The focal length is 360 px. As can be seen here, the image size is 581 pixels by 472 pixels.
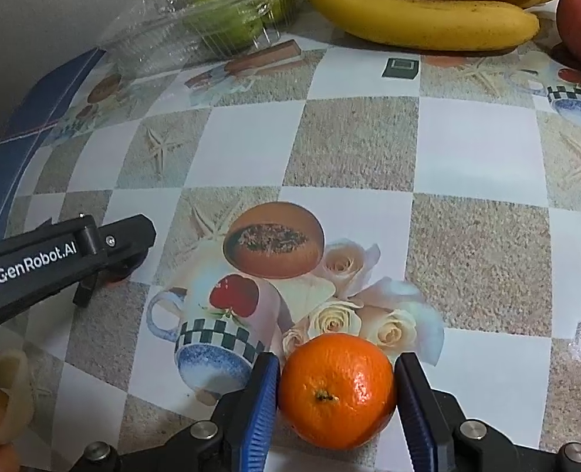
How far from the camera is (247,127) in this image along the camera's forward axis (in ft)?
0.702

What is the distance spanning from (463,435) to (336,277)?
0.097 m

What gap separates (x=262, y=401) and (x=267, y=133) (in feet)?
0.509

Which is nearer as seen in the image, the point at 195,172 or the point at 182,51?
the point at 195,172

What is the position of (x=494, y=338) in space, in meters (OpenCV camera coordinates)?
(0.081, 0.040, 0.123)

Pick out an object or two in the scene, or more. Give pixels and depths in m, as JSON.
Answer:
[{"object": "orange mandarin", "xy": [337, 391], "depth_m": 0.097}]

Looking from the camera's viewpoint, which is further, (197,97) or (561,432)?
(197,97)

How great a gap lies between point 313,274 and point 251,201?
5.5cm

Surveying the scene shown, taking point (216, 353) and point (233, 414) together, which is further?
point (216, 353)

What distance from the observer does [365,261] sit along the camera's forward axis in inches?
6.12

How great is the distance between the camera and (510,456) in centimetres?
5.6

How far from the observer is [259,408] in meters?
0.088

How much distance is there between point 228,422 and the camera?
0.271 feet

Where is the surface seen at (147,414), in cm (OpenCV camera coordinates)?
(-7.7, 8.9, 15.9)

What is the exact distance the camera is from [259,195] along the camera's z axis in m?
0.189

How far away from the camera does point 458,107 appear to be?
172mm

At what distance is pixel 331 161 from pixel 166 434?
162 millimetres

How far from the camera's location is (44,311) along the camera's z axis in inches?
8.66
